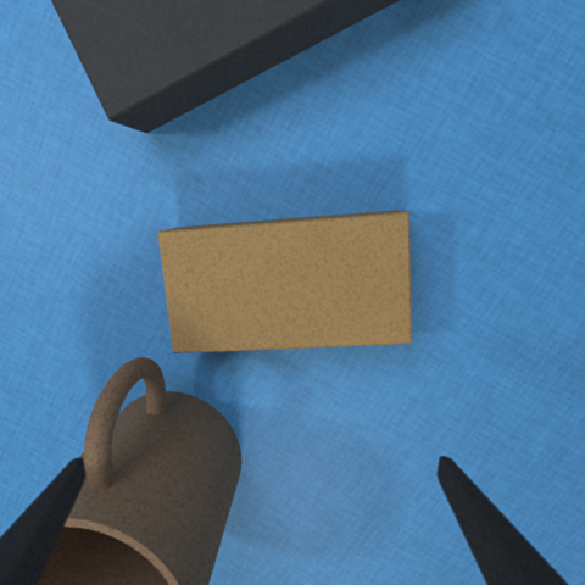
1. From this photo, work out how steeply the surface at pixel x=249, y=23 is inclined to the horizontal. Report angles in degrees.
0
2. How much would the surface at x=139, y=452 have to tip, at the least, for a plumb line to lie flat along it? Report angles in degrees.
0
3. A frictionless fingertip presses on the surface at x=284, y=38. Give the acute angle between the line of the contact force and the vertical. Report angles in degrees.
90
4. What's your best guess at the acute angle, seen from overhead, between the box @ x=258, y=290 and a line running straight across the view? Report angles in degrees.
4
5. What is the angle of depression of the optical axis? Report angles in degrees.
78
